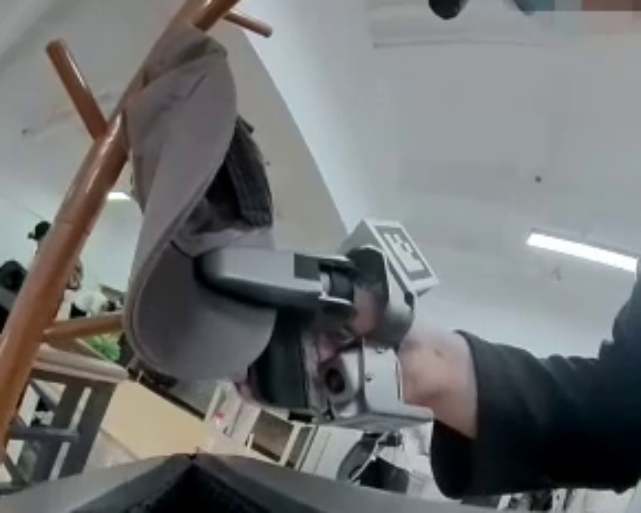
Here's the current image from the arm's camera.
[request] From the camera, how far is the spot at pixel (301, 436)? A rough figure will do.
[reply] 12 feet
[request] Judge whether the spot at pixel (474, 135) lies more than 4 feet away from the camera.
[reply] Yes
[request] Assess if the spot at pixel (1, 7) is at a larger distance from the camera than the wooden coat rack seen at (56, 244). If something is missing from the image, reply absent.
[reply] Yes
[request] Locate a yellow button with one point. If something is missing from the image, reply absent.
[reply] absent
